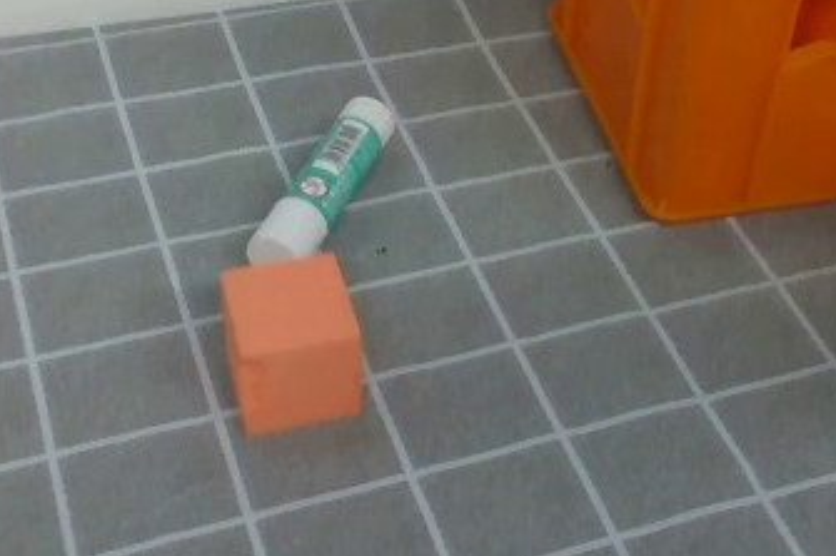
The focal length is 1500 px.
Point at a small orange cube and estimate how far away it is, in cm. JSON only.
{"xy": [295, 352], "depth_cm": 44.6}
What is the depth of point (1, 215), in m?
0.53
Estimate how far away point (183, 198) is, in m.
0.54
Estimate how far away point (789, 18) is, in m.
0.49
